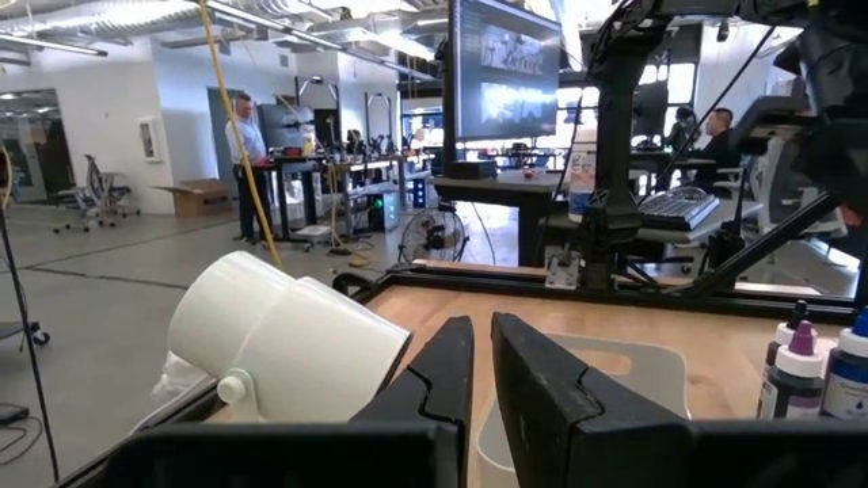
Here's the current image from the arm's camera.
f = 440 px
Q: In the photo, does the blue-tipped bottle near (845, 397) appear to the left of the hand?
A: No
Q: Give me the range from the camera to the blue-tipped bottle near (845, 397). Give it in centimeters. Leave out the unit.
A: 37.0
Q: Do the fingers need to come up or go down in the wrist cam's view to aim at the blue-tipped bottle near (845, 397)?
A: down
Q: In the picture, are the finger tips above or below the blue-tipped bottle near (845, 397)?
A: Above
